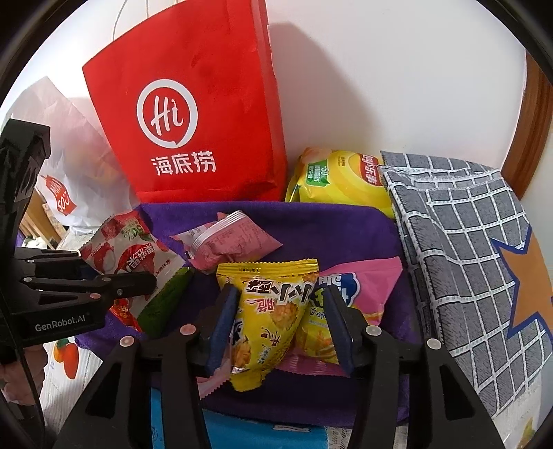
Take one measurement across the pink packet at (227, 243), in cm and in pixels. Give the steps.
Real size ≈ 7.5 cm
Edge pixels: (189, 259), (262, 229)
Apparent size = √((262 - 189)² + (259 - 229)²) = 79 px
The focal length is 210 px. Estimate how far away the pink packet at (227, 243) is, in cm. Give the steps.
Depth = focal length × real size / apparent size = 210 × 7.5 / 79 = 19.9 cm
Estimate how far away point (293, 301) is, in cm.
11.6
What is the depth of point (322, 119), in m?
0.265
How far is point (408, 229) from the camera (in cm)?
16.8
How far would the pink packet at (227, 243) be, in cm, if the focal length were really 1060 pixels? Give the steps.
Depth = focal length × real size / apparent size = 1060 × 7.5 / 79 = 100.6 cm
